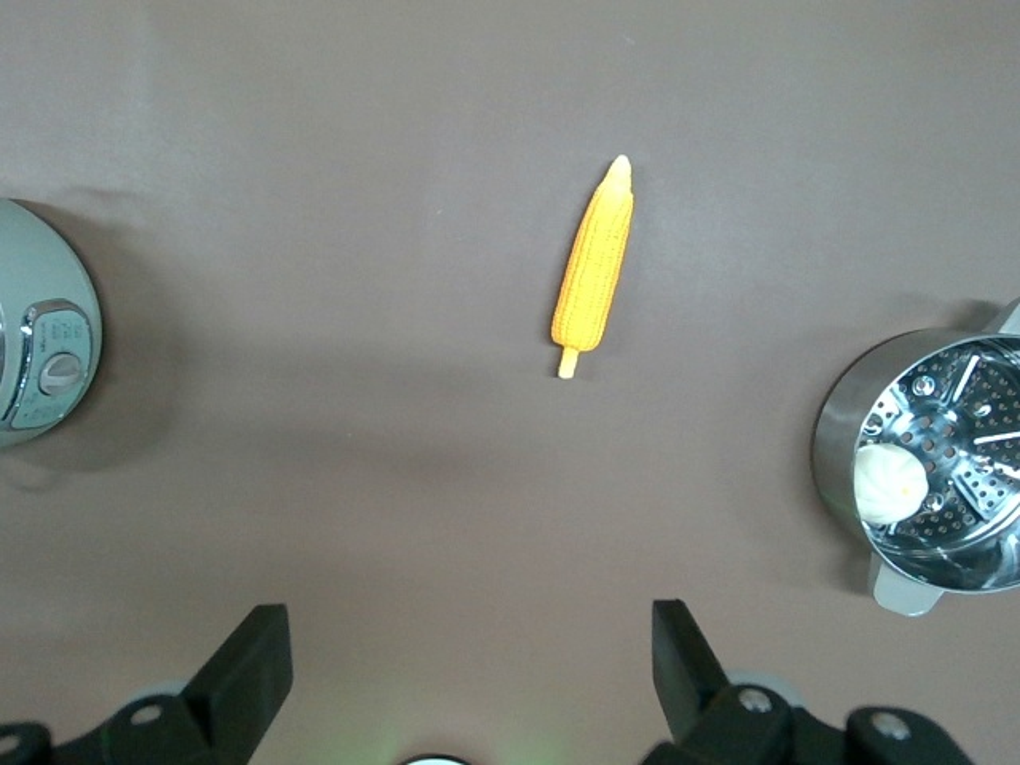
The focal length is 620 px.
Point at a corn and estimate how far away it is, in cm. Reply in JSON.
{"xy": [596, 255], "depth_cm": 55.7}
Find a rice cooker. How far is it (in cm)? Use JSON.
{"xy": [51, 330], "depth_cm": 52.5}
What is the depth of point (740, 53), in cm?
56.2
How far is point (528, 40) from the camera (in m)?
0.565
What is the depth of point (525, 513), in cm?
64.0
